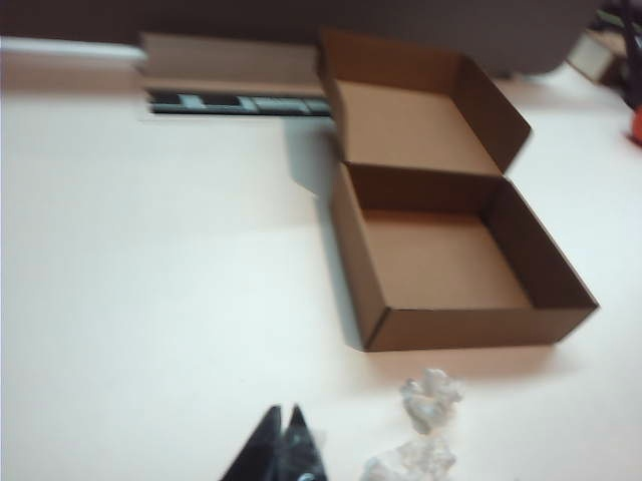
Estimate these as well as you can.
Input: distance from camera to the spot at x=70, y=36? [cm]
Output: 57.0
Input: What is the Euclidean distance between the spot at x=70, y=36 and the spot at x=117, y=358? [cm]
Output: 45.0
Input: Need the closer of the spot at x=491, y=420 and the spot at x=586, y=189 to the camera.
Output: spot at x=491, y=420
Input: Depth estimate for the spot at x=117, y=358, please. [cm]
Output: 33.0
